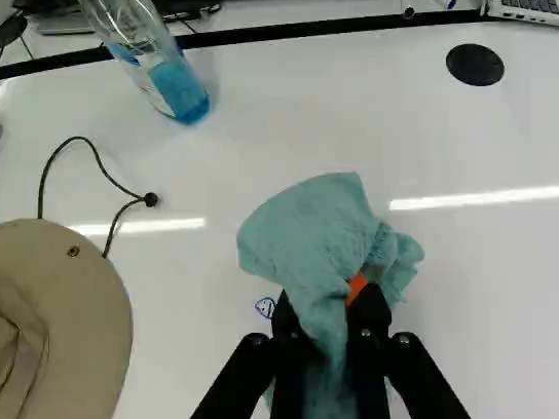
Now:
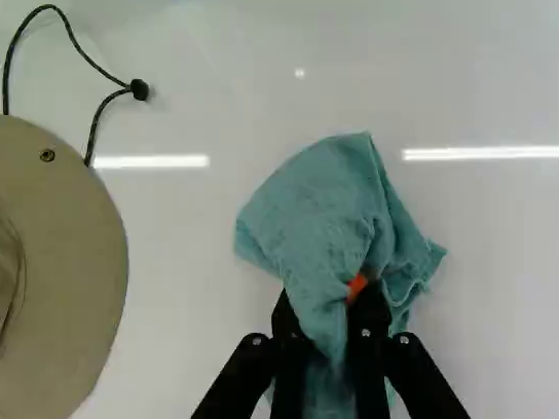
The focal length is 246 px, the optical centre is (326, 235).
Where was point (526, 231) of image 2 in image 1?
[447, 290]
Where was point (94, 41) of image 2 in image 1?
[115, 163]
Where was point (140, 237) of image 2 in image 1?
[142, 314]
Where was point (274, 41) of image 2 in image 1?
[251, 160]
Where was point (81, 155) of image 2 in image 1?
[100, 250]
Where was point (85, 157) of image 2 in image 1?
[103, 253]
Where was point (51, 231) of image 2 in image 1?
[71, 313]
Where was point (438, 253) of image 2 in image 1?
hidden
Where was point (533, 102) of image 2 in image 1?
[442, 191]
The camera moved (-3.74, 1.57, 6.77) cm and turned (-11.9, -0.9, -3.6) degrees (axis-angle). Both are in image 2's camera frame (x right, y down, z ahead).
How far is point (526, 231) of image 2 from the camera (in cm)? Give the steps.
Match in image 1: (447, 290)
Lens distortion: small
With the camera's turn undone = (447, 290) rotated by (11.9, 0.9, 3.6) degrees = (446, 246)
Parallax in x = 446 - 526 = -80 px
Pixels from centre = 446 - 326 = 120 px
Depth = (focal length * move right - pixels from centre * move ahead) / parallax = (246 * (-3.74) - 120 * 6.77) / (-80) = (-920.04 - 812.4) / (-80) = -1732.44 / (-80) = 21.7 cm
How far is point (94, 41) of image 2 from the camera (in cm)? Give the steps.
Match in image 1: (115, 163)
Lens distortion: too large to triangulate
Depth by eye ≈ 24.4 cm
